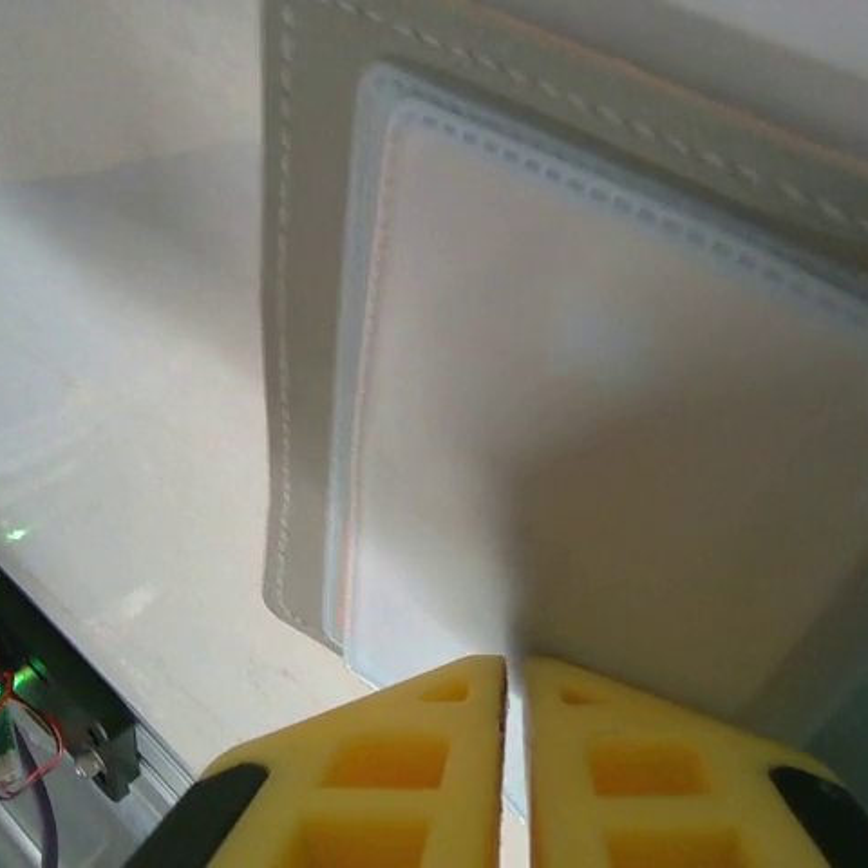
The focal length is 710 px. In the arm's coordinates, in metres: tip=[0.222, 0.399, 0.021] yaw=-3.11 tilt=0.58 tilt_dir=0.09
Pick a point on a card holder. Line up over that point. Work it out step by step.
Card holder: pixel (315, 364)
Where the gripper would land: (539, 660)
Offset right in the picture ≈ -0.039 m
Offset up in the picture ≈ 0.034 m
Picture right, in the arm's axes = (cos(yaw), sin(yaw)) = (cos(-3.11), sin(-3.11)) = (-1.000, -0.032)
Picture up, in the arm's axes = (-sin(yaw), cos(yaw)) = (0.032, -1.000)
Move = offset right · picture right + offset up · picture up = -0.039 · (-1.000, -0.032) + 0.034 · (0.032, -1.000) = (0.040, -0.033) m
Goal = tip + move = (0.222, 0.399) + (0.040, -0.033) = (0.262, 0.366) m
Distance to move = √(0.040² + (-0.033)²) = 0.052 m
Already lined up (within 0.02 m)? 0.052 ≥ 0.02, so no
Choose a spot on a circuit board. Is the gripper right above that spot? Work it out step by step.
Circuit board: pixel (8, 738)
Where the gripper would land: (539, 660)
Offset right in the picture ≈ -0.260 m
Offset up in the picture ≈ -0.189 m
Picture right, in the arm's axes = (cos(yaw), sin(yaw)) = (cos(-3.11), sin(-3.11)) = (-1.000, -0.032)
Picture up, in the arm's axes = (-sin(yaw), cos(yaw)) = (0.032, -1.000)
Move = offset right · picture right + offset up · picture up = -0.260 · (-1.000, -0.032) + (-0.189) · (0.032, -1.000) = (0.254, 0.197) m
Goal = tip + move = (0.222, 0.399) + (0.254, 0.197) = (0.476, 0.596) m
Distance to move = √(0.254² + 0.197²) = 0.321 m
Lined up (within 0.02 m)? 0.321 ≥ 0.02, so no
